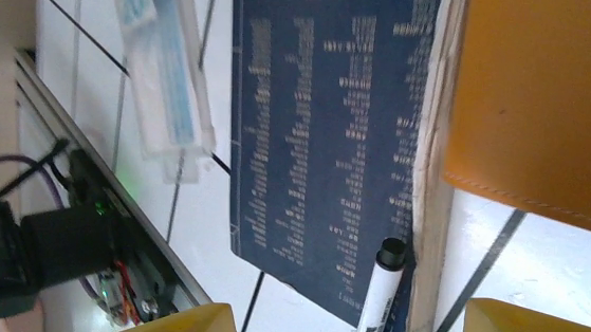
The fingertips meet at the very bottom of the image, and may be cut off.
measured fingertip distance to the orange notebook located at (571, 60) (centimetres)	8.9
